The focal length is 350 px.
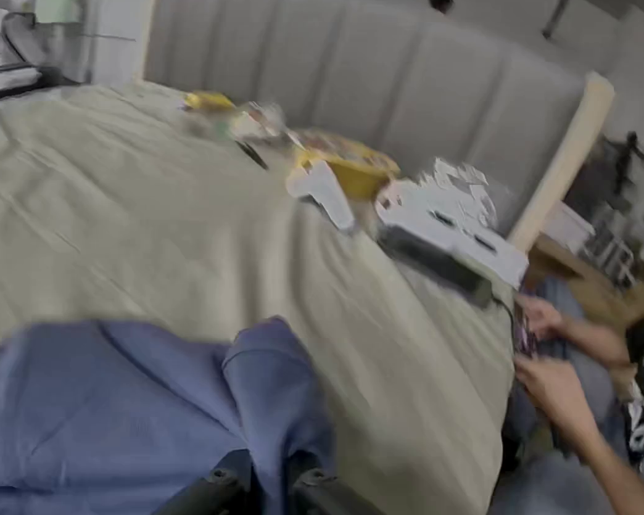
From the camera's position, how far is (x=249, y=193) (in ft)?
1.451

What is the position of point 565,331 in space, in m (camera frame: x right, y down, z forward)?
(0.457, 0.119, 0.549)

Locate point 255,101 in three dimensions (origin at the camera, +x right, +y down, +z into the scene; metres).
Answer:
(-0.147, -0.375, 0.779)

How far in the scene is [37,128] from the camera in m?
0.454

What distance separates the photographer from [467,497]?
0.185m

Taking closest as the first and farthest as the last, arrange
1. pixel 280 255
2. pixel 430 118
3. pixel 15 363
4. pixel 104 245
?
pixel 15 363
pixel 104 245
pixel 280 255
pixel 430 118

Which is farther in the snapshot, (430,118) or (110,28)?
(110,28)

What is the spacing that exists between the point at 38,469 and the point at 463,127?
2.344 ft

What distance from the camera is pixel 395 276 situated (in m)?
0.371

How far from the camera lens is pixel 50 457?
3.93 inches

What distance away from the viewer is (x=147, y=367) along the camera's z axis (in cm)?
15.0

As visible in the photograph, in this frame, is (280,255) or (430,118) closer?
(280,255)

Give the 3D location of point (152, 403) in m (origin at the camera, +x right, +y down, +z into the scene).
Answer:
(-0.074, 0.064, 0.132)

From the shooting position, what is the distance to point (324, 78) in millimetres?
685

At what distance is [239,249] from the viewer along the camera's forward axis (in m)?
0.330

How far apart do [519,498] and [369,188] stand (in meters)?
0.460

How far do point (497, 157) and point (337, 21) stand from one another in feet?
1.347

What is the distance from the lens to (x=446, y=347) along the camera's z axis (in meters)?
0.306

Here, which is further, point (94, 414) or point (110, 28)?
point (110, 28)

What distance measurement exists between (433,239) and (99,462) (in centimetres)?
46.2

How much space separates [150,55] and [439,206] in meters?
0.921

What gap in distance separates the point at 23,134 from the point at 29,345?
1.725 feet

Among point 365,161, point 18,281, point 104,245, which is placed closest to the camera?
point 18,281
